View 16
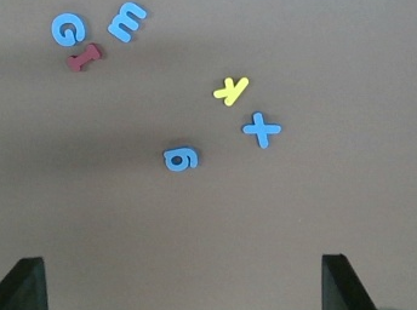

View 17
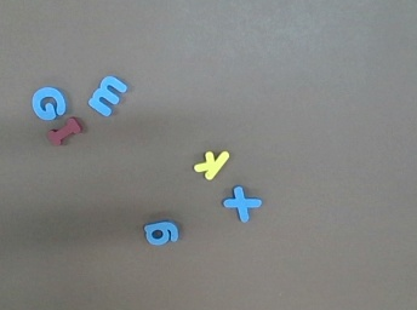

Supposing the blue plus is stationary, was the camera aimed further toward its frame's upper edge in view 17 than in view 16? yes
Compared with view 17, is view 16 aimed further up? no
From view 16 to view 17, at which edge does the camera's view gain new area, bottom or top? top
